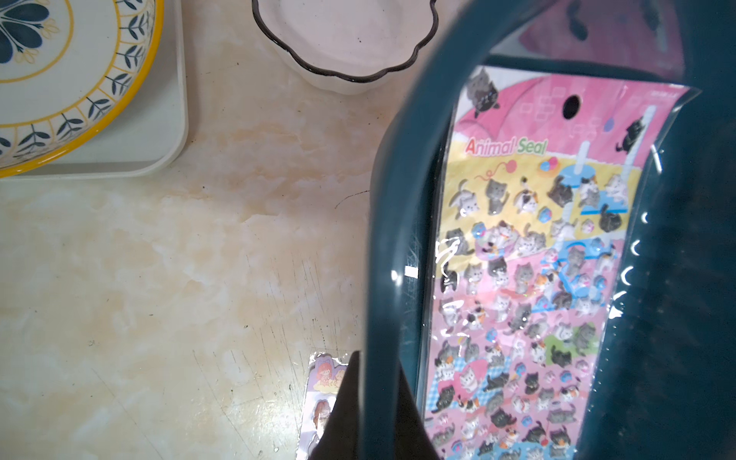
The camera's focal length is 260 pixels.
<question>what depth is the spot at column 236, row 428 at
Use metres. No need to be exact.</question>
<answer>0.18 m.</answer>
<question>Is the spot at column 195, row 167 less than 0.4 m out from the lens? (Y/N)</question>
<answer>Y.</answer>
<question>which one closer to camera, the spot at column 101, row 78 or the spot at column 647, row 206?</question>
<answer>The spot at column 647, row 206.</answer>
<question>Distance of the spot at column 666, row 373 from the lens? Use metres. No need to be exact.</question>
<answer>0.13 m.</answer>
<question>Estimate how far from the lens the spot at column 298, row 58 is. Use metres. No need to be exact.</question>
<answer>0.16 m.</answer>
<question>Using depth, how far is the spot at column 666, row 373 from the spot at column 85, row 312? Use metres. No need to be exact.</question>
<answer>0.33 m.</answer>
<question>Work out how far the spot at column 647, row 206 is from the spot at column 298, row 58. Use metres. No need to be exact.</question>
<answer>0.20 m.</answer>
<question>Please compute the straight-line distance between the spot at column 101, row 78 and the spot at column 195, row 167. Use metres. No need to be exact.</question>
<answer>0.07 m.</answer>
